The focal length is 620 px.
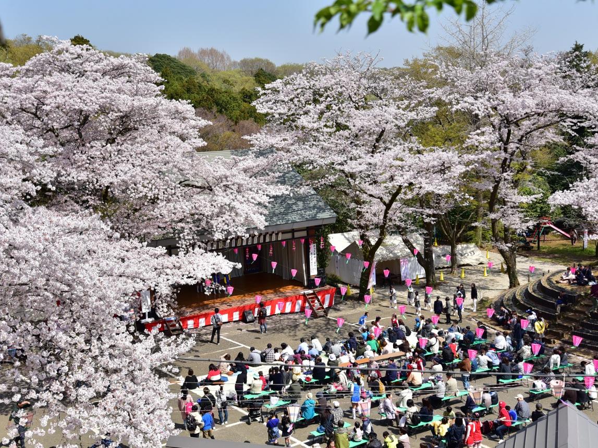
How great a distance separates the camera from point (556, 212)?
132ft

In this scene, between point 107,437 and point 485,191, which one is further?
point 485,191

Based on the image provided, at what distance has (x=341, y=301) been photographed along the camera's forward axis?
28.6 m

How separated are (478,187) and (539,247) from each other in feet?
46.2

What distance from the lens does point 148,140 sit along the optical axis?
2072 cm

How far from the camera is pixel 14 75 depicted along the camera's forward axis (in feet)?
101

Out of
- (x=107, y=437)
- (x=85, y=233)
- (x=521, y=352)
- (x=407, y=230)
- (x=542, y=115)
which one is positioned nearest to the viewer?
(x=107, y=437)

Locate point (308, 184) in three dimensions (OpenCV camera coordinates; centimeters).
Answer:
(43, -185, 2858)

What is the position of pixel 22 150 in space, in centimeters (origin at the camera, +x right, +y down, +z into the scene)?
(-698, -185, 1561)

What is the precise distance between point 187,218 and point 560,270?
1819 centimetres

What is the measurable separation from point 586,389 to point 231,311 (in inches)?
549

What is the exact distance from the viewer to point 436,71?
44.5m

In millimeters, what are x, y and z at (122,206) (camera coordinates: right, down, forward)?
(-5985, -609, 20893)

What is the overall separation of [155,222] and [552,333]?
14955 millimetres

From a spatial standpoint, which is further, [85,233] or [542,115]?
[542,115]

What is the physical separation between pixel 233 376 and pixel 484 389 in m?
7.05

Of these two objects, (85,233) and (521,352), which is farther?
(521,352)

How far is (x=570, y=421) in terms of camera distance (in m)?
7.18

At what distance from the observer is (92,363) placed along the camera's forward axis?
1310 centimetres

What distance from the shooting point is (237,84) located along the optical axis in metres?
69.2

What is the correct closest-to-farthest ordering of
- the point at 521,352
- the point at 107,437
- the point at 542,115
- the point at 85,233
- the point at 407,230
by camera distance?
the point at 107,437
the point at 85,233
the point at 521,352
the point at 542,115
the point at 407,230

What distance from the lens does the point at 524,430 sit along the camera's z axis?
7551mm

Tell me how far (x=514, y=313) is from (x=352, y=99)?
1274cm
